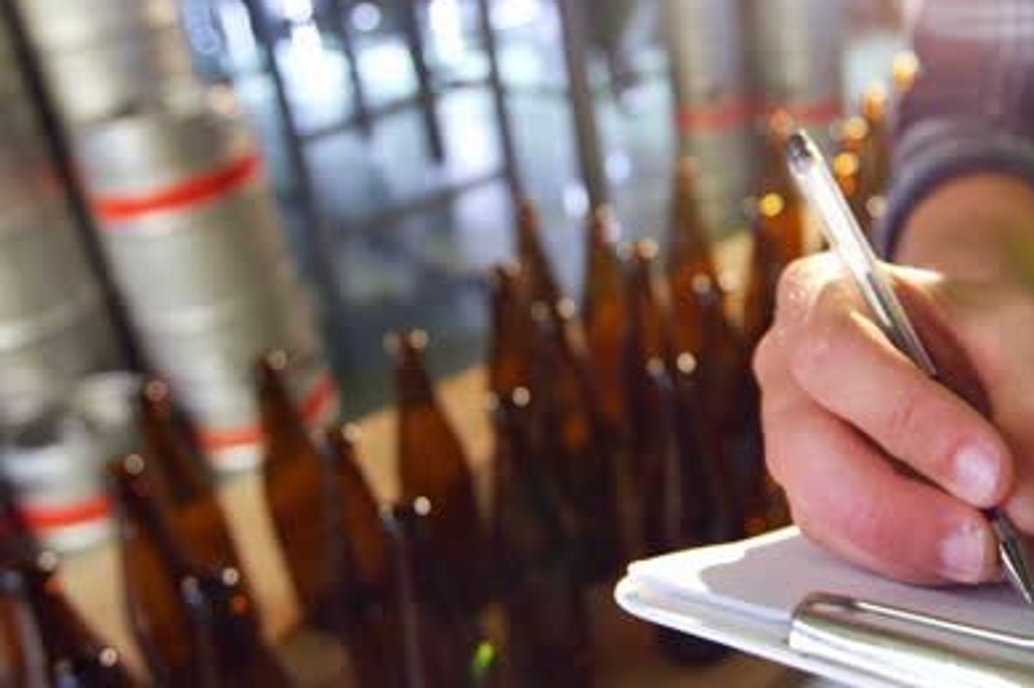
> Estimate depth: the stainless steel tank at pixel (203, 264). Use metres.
2.34 m
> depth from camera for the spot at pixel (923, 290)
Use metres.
1.03 m
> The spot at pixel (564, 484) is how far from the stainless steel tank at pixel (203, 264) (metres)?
0.82 m
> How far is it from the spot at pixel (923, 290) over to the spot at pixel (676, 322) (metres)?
1.03 m
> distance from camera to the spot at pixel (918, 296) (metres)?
1.02 m
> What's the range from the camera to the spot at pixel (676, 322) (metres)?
2.05 m
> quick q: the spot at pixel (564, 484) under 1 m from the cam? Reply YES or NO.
NO
